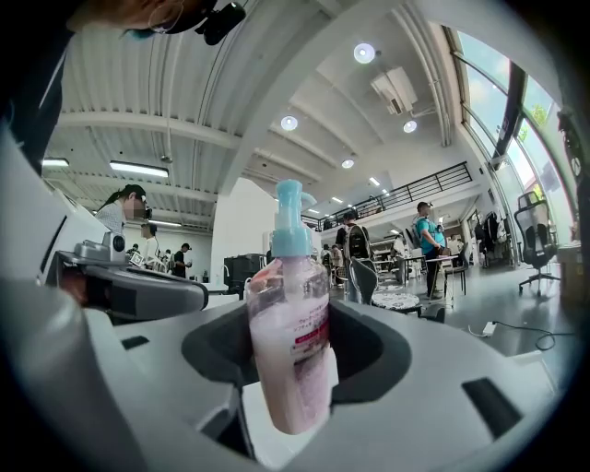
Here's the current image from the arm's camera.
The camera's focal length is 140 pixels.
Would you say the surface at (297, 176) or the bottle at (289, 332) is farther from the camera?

the surface at (297, 176)

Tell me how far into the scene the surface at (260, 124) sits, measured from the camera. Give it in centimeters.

I'd say 137.1 centimeters.

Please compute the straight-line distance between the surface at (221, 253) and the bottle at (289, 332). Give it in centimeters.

Estimated: 304.9 centimeters.

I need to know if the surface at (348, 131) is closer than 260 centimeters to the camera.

no

